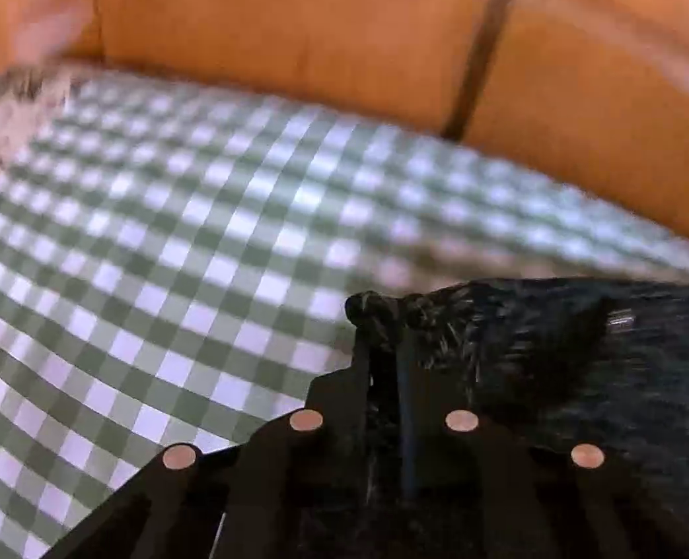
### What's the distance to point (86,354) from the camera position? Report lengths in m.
0.171

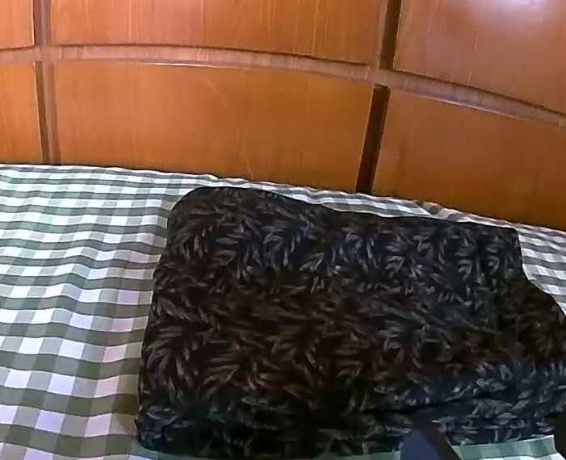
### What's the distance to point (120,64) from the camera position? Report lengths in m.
0.498

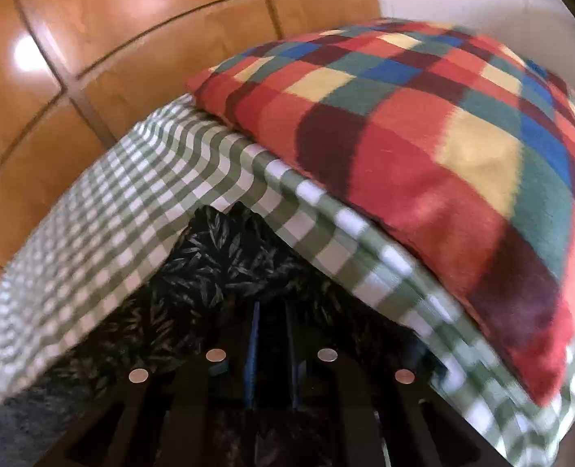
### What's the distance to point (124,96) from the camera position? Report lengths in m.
0.321

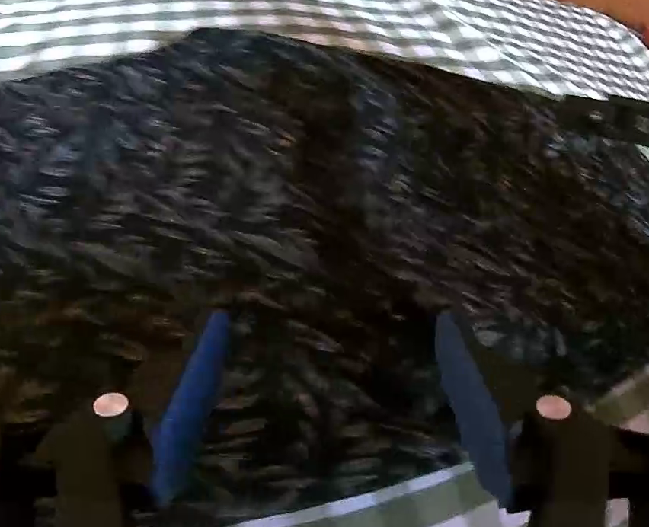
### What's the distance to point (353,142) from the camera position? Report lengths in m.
0.235

